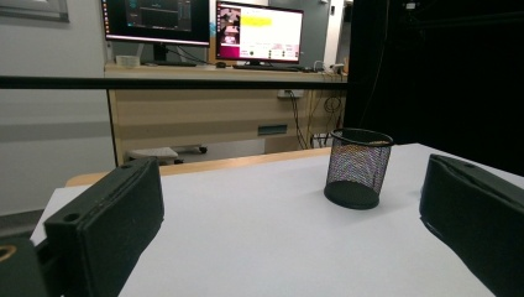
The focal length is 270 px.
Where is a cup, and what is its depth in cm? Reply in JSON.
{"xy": [361, 147], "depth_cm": 35.3}
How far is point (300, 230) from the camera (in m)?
0.326
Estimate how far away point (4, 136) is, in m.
1.127
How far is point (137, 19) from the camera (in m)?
1.547
